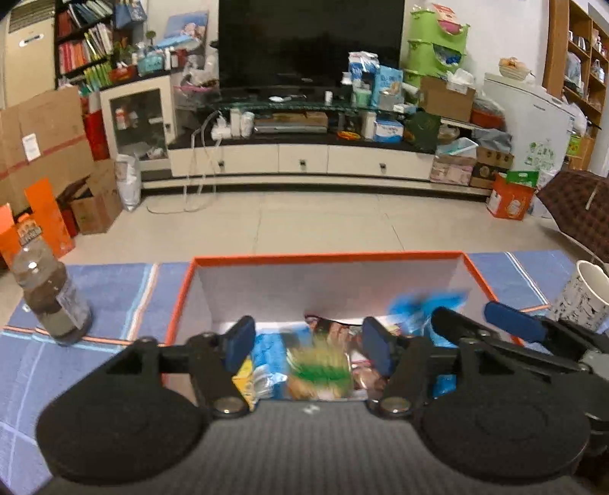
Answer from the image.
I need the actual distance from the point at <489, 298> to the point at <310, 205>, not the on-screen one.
Roughly 45.4 inches in a straight line.
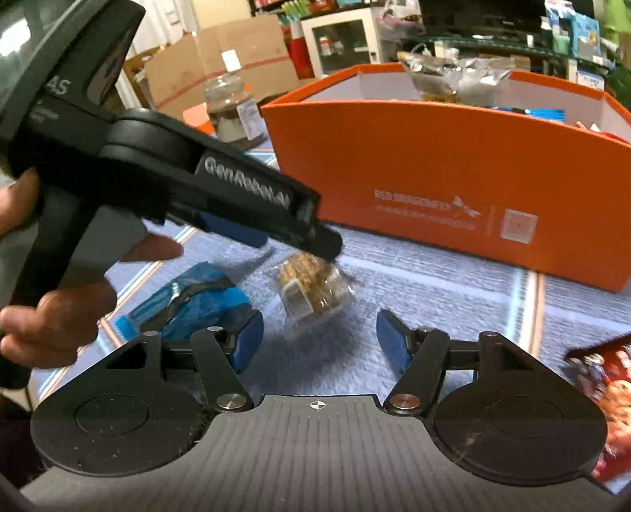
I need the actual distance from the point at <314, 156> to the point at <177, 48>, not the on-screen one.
Roughly 62.1 inches in a straight line.
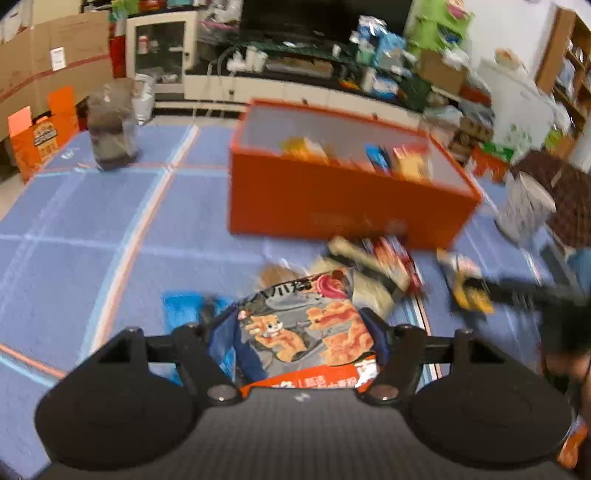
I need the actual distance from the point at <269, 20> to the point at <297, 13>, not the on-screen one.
Roughly 6.9 inches in a straight line.
